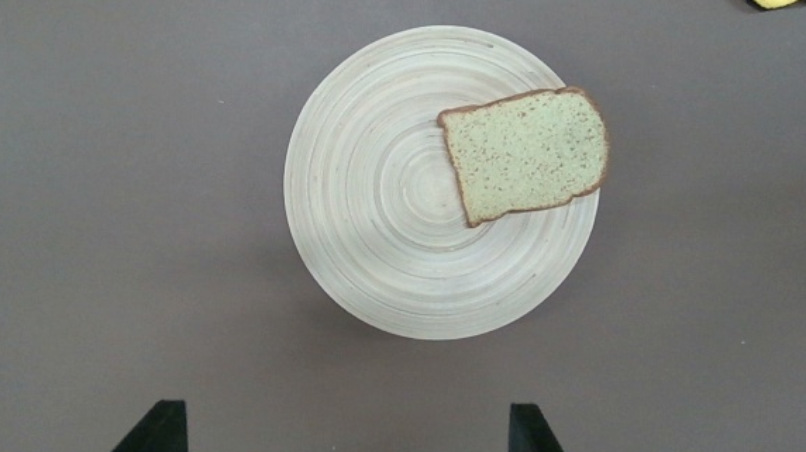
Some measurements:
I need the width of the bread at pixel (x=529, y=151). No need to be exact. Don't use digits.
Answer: five inches
